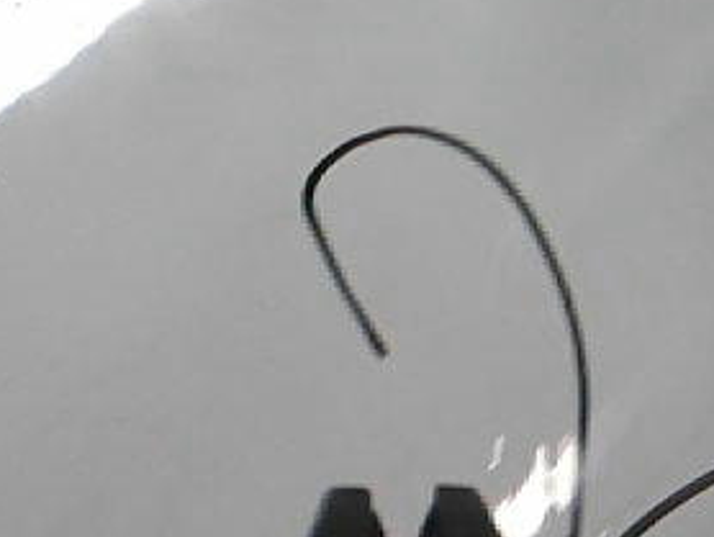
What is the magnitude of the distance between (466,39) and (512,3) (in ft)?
0.060

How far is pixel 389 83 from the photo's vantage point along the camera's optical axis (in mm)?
330

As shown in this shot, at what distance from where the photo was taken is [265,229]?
0.312 meters

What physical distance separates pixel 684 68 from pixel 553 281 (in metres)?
0.076

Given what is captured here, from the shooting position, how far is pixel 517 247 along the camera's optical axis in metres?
0.320

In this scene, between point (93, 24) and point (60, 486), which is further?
point (93, 24)

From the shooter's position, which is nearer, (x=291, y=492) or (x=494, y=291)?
(x=291, y=492)

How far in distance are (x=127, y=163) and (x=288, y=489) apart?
8.9cm

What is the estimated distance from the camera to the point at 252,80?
324 mm

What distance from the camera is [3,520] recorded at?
11.05 inches

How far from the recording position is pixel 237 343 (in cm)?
30.1

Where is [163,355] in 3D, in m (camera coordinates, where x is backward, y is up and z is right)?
(-0.297, -0.020, -0.045)

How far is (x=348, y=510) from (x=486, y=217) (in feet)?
0.717

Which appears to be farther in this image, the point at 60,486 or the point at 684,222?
the point at 684,222

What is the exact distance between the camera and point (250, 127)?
12.59 inches

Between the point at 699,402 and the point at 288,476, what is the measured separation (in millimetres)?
104

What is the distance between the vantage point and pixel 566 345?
12.34 inches

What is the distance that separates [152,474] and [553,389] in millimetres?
97

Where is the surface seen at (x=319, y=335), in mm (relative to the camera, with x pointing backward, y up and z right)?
(-305, -16, -9)

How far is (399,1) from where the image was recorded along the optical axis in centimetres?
33.8

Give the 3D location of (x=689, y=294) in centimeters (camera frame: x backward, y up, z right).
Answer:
(-32.2, -0.7, 8.5)
